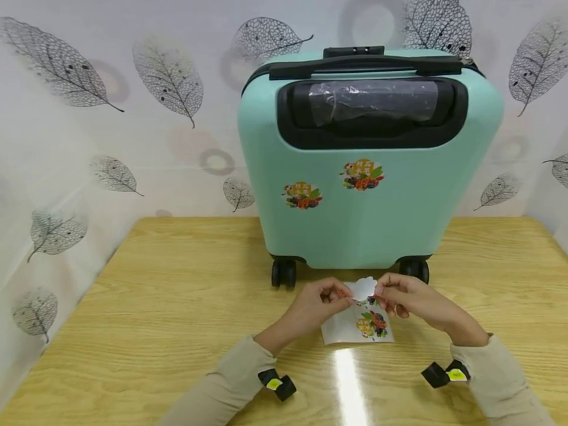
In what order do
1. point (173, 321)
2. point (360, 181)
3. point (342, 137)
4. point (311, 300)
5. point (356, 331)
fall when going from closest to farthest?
point (342, 137), point (360, 181), point (311, 300), point (356, 331), point (173, 321)

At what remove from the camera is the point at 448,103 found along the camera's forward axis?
27.6 centimetres

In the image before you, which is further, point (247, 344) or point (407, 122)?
point (247, 344)

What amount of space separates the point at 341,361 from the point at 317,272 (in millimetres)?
186

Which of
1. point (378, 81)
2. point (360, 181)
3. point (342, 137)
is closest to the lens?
point (378, 81)

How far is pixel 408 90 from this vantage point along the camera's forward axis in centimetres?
27.5

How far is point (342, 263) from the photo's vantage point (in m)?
0.505

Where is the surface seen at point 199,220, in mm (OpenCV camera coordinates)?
(-212, 21, 732)

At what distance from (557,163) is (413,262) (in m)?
0.385

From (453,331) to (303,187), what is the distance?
0.290m

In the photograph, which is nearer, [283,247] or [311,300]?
[311,300]

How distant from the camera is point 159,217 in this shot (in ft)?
2.424

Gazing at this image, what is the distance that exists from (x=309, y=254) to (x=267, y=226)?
0.099m

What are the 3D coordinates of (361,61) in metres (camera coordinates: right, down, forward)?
(0.088, -0.191, 0.312)

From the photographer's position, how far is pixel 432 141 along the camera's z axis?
0.308 metres

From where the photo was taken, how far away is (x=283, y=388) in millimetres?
387

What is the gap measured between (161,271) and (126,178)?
0.245 metres

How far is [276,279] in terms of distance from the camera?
1.750 ft

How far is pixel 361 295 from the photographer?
0.421 metres

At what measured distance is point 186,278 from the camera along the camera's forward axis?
0.596 m

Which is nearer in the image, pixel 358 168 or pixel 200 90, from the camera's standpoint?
pixel 358 168

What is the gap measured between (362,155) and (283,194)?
0.120 metres

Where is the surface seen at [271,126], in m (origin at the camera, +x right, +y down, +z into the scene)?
(-0.013, -0.107, 0.315)
